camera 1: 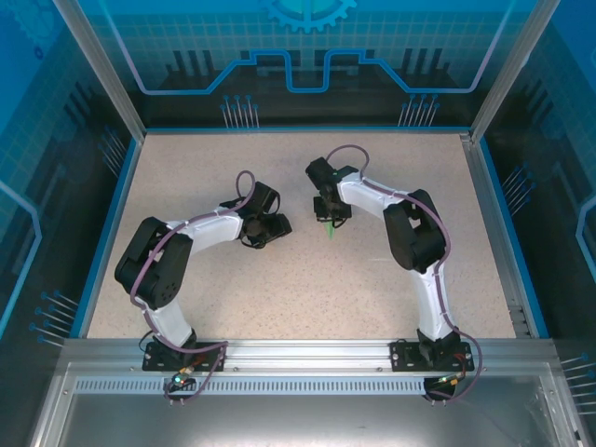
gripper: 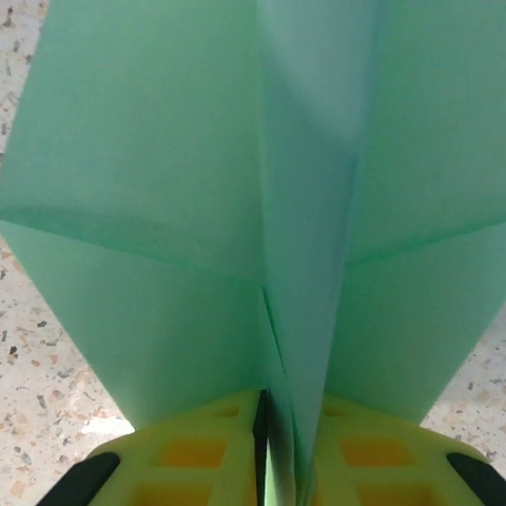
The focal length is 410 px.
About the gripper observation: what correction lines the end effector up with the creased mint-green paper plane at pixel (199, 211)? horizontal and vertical left by 1.8 cm and up by 4.2 cm
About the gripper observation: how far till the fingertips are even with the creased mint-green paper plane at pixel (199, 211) 1.6 cm
